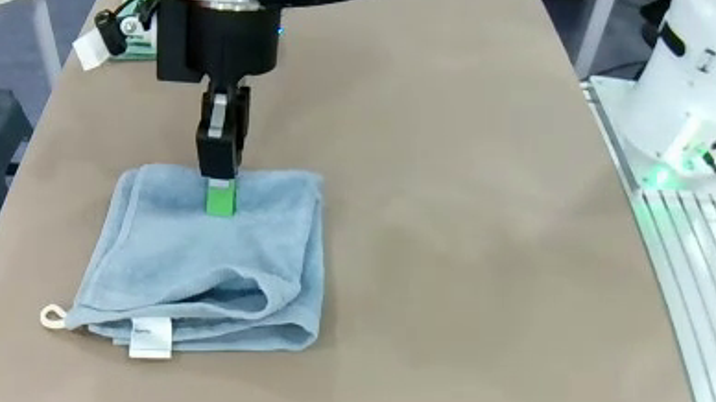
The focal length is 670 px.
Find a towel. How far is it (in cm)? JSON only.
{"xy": [235, 281], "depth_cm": 52.6}
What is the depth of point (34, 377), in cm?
47.6
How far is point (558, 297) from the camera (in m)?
0.534
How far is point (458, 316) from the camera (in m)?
0.521
